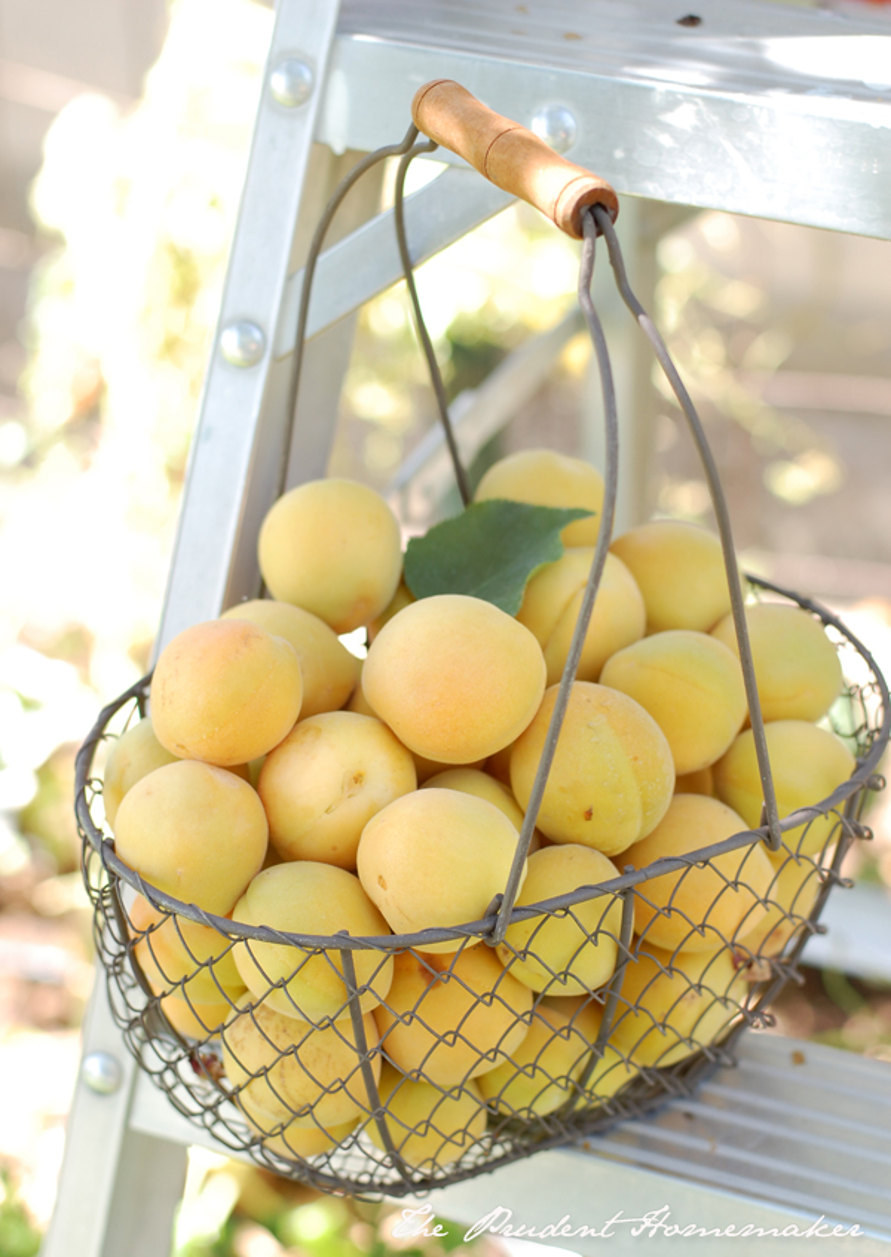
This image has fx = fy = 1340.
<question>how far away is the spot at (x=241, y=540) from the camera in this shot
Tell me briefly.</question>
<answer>47.2 centimetres, roughly.</answer>
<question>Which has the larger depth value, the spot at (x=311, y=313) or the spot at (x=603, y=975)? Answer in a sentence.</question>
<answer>The spot at (x=311, y=313) is deeper.</answer>
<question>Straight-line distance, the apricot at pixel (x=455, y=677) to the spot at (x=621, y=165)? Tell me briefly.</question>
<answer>Around 17.7 centimetres, point to point.</answer>
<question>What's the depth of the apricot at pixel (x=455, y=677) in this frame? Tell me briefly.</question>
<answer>Depth: 37.2 centimetres.</answer>
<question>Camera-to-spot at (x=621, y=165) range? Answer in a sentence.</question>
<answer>It's roughly 42.4 centimetres from the lens.</answer>
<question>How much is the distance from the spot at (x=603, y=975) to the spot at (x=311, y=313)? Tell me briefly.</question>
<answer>24.2 centimetres or so.</answer>
